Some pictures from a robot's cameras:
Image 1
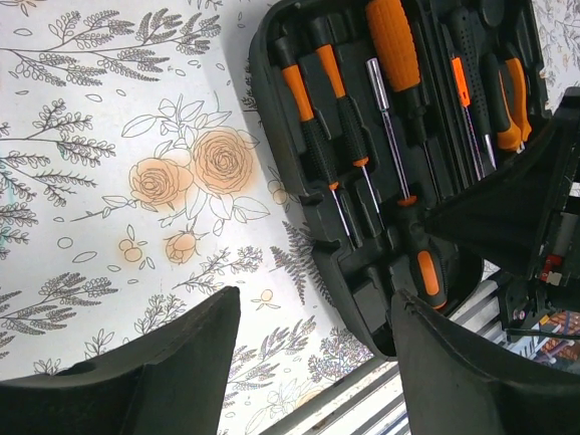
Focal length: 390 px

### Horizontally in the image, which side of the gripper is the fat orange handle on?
right

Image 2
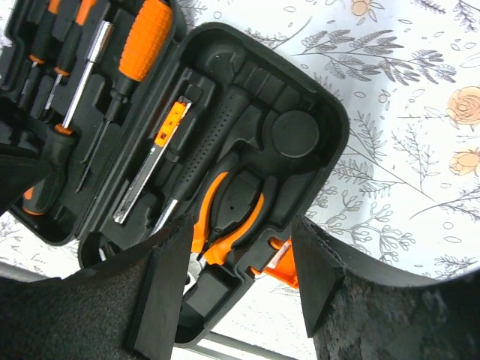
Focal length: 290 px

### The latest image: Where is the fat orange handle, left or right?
left

